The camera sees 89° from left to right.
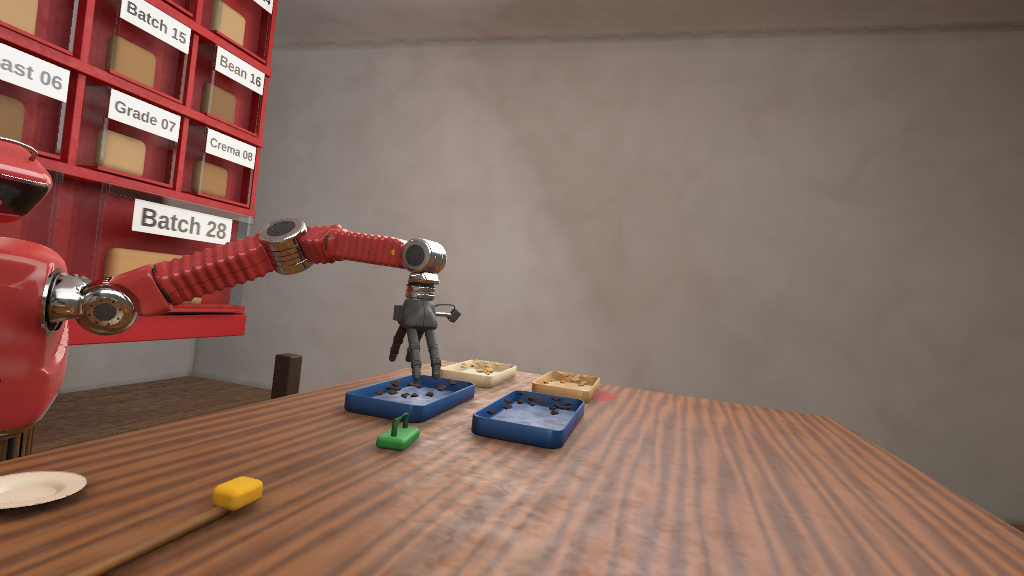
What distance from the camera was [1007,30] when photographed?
3471 mm

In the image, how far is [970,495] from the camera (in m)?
3.415

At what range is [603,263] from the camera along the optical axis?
13.463 feet

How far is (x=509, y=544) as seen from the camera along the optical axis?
69.4cm

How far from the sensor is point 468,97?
4464 millimetres

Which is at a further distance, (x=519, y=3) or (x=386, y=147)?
(x=386, y=147)

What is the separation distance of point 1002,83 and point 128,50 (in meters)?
5.256

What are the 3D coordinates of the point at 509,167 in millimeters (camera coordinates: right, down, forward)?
(-21, -1002, 4341)

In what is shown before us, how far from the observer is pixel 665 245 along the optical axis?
3986 mm

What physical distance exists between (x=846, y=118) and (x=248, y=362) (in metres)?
5.367

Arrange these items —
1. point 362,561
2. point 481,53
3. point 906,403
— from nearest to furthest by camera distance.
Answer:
point 362,561 → point 906,403 → point 481,53

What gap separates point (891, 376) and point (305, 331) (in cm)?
465.1

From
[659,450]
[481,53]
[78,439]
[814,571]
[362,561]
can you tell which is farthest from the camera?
[481,53]

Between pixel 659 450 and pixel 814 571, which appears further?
pixel 659 450

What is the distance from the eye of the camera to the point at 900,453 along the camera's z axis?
3.527 meters

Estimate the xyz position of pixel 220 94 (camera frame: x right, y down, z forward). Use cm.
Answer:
(-177.7, -118.0, 318.3)

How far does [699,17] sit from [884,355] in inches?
106.35

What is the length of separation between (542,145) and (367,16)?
1.772 metres

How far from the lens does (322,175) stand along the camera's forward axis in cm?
481.2

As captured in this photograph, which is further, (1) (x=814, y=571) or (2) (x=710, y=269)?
(2) (x=710, y=269)

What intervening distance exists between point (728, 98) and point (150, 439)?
13.473 feet

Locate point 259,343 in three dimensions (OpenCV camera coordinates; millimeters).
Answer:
(-2376, 522, 4913)

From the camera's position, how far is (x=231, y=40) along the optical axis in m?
3.100
